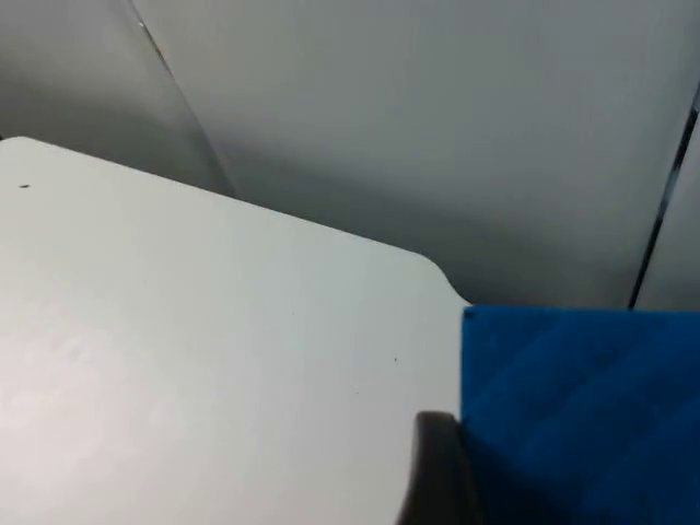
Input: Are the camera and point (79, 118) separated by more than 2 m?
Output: No
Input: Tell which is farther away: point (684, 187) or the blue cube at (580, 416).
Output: Point (684, 187)
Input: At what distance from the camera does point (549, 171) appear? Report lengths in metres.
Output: 0.456 m
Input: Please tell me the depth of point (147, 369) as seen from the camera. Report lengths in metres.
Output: 0.536 m
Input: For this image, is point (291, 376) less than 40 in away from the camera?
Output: Yes
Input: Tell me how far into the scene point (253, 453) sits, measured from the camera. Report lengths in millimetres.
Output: 483 mm
